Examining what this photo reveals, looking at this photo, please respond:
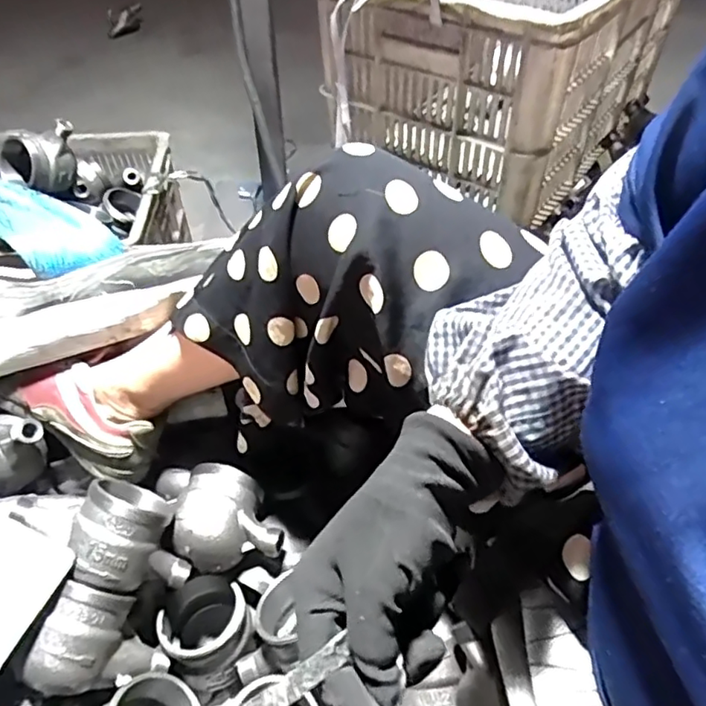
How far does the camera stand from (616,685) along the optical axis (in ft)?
1.043

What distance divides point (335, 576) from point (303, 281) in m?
0.214

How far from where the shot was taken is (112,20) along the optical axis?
1.925 metres

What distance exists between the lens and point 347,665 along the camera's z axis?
0.966 ft

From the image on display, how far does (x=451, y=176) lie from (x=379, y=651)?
540 mm

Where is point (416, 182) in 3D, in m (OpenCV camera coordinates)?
(0.045, -0.120, 0.404)

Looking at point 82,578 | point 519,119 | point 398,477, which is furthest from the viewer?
point 519,119

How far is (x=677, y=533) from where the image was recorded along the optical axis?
21.6 centimetres

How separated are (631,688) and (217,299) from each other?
0.390 m

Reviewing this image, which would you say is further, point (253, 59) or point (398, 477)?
point (253, 59)

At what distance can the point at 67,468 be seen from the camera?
65.2 centimetres

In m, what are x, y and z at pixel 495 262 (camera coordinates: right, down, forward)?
(0.097, -0.062, 0.398)

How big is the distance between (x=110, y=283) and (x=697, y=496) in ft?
1.959

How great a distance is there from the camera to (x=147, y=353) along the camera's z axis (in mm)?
576

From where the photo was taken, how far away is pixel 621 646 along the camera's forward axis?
31.4cm

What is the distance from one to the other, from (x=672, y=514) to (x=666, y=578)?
24mm

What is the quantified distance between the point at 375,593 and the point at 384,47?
0.562m

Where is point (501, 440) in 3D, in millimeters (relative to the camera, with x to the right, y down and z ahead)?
(77, 44, 308)

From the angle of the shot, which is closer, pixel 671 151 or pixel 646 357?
pixel 646 357

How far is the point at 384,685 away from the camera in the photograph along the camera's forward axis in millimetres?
288

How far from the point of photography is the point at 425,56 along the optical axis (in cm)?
60.9

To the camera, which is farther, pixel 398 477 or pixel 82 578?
pixel 82 578

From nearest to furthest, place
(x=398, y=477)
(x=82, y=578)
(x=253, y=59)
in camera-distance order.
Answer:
1. (x=398, y=477)
2. (x=82, y=578)
3. (x=253, y=59)
